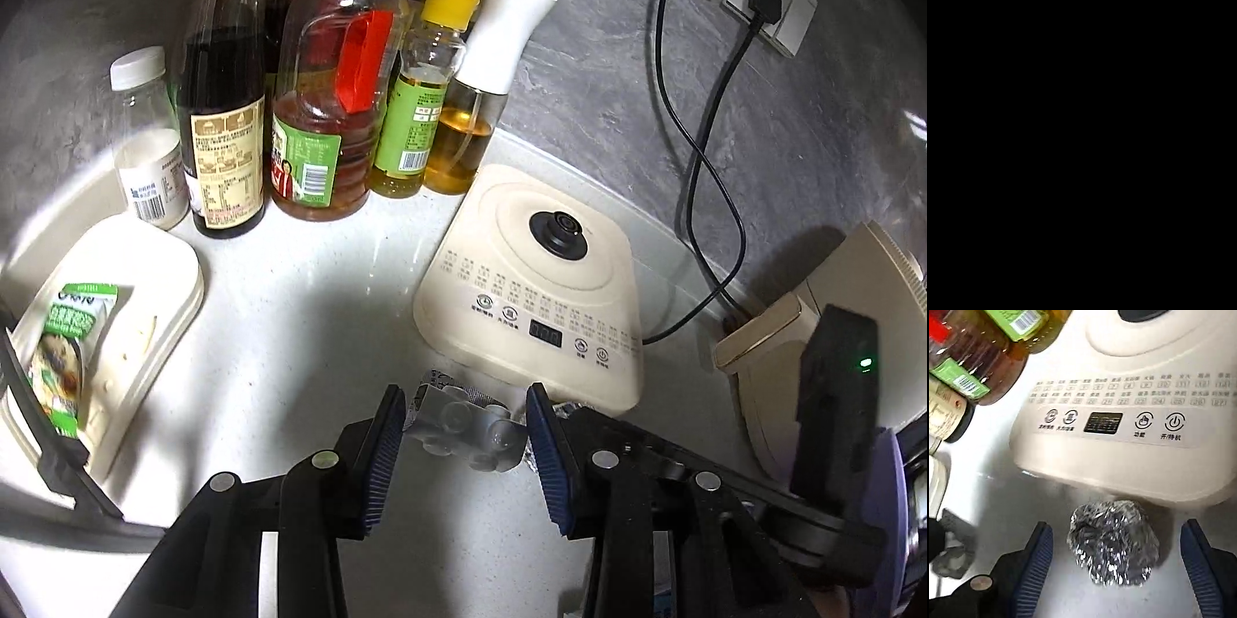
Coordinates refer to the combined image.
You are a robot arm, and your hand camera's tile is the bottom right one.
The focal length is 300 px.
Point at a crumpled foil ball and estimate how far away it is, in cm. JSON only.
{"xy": [1114, 547], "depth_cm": 12.9}
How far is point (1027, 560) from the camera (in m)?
0.092
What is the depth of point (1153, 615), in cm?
13.6
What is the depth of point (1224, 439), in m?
0.130
